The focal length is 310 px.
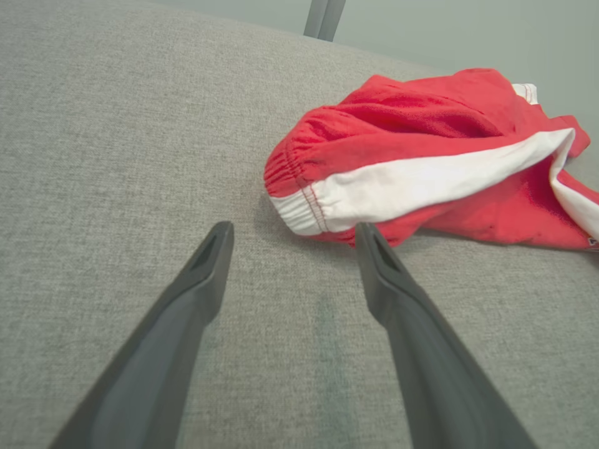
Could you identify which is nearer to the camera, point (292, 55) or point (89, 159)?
point (89, 159)

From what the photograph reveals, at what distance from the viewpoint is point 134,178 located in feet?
0.455

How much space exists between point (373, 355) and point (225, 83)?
7.52 inches

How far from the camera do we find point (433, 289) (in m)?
0.151

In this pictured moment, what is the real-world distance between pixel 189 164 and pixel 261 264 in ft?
0.215

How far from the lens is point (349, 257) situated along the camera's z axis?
14.6 cm

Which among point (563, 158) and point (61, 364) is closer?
point (61, 364)

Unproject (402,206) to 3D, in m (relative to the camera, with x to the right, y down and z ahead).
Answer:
(0.041, -0.008, 0.123)

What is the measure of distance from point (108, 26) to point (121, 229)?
0.666ft

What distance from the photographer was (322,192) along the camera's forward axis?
0.122 metres

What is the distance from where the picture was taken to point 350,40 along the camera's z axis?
0.654 m

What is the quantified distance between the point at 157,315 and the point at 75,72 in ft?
0.616

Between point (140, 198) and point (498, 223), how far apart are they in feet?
0.624

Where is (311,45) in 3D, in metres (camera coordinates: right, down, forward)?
(0.013, -0.188, 0.310)

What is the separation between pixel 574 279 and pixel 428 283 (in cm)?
10.8

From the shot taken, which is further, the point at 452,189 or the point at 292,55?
the point at 292,55

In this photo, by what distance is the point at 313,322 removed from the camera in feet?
0.410

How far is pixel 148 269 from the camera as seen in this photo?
4.62 inches

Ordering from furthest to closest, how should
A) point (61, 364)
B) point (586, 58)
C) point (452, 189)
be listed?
point (586, 58)
point (452, 189)
point (61, 364)

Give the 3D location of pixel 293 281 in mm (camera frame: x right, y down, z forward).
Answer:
(-2, 24, 132)

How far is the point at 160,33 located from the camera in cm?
23.5

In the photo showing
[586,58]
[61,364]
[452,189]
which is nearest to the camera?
[61,364]

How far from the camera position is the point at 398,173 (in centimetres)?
12.7
